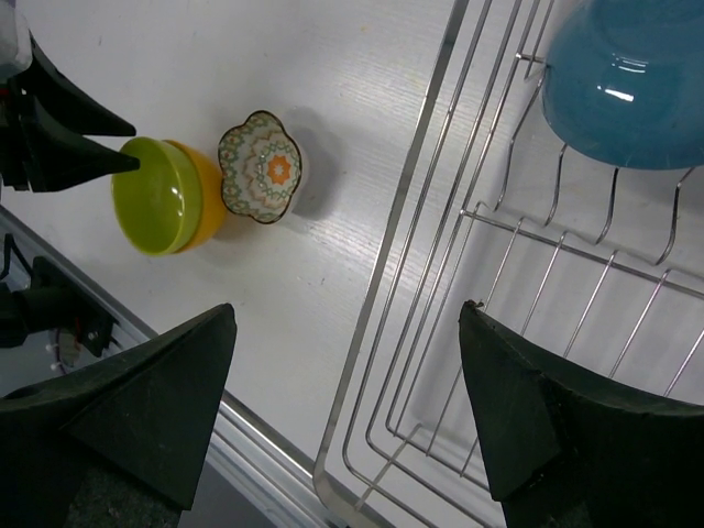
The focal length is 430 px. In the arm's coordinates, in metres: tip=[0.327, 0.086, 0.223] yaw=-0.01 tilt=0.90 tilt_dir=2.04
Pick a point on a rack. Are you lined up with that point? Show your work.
Rack: pixel (605, 297)
Spot straight below the gripper: (492, 261)
Offset right in the image ≈ 0.077 m
Offset up in the image ≈ -0.020 m
Image right, in the arm's axes = (cos(yaw), sin(yaw)) = (cos(-0.01), sin(-0.01)) = (1.000, -0.010)
Image up, in the arm's axes = (-sin(yaw), cos(yaw)) = (0.010, 1.000)
Move = offset right × image right + offset up × image up = 0.077 × (1.000, -0.010) + (-0.020) × (0.010, 1.000) = (0.077, -0.021) m
Target = tip + move = (0.327, 0.086) + (0.077, -0.021) = (0.404, 0.065) m
Distance to move = √(0.077² + (-0.021)²) = 0.080 m
Lined up (within 0.02 m)? 0.080 ≥ 0.02, so no
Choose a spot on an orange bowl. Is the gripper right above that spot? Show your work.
Orange bowl: pixel (209, 171)
Spot straight below the gripper: (492, 261)
Offset right in the image ≈ -0.252 m
Offset up in the image ≈ 0.076 m
Image right, in the arm's axes = (cos(yaw), sin(yaw)) = (cos(-0.01), sin(-0.01)) = (1.000, -0.010)
Image up, in the arm's axes = (-sin(yaw), cos(yaw)) = (0.010, 1.000)
Move = offset right × image right + offset up × image up = -0.252 × (1.000, -0.010) + 0.076 × (0.010, 1.000) = (-0.251, 0.079) m
Target = tip + move = (0.327, 0.086) + (-0.251, 0.079) = (0.076, 0.165) m
Distance to move = √((-0.251)² + 0.079²) = 0.263 m
Lined up (within 0.02 m)? 0.263 ≥ 0.02, so no
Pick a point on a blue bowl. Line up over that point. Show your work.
Blue bowl: pixel (624, 76)
Spot straight below the gripper: (492, 261)
Offset right in the image ≈ 0.080 m
Offset up in the image ≈ 0.097 m
Image right, in the arm's axes = (cos(yaw), sin(yaw)) = (cos(-0.01), sin(-0.01)) = (1.000, -0.010)
Image up, in the arm's axes = (-sin(yaw), cos(yaw)) = (0.010, 1.000)
Move = offset right × image right + offset up × image up = 0.080 × (1.000, -0.010) + 0.097 × (0.010, 1.000) = (0.081, 0.096) m
Target = tip + move = (0.327, 0.086) + (0.081, 0.096) = (0.408, 0.182) m
Distance to move = √(0.081² + 0.096²) = 0.126 m
Lined up before moving (within 0.02 m)? 0.126 ≥ 0.02, so no
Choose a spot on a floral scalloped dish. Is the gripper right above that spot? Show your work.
Floral scalloped dish: pixel (257, 154)
Spot straight below the gripper: (492, 261)
Offset right in the image ≈ -0.224 m
Offset up in the image ≈ 0.094 m
Image right, in the arm's axes = (cos(yaw), sin(yaw)) = (cos(-0.01), sin(-0.01)) = (1.000, -0.010)
Image up, in the arm's axes = (-sin(yaw), cos(yaw)) = (0.010, 1.000)
Move = offset right × image right + offset up × image up = -0.224 × (1.000, -0.010) + 0.094 × (0.010, 1.000) = (-0.223, 0.096) m
Target = tip + move = (0.327, 0.086) + (-0.223, 0.096) = (0.104, 0.182) m
Distance to move = √((-0.223)² + 0.096²) = 0.243 m
Lined up (within 0.02 m)? 0.243 ≥ 0.02, so no
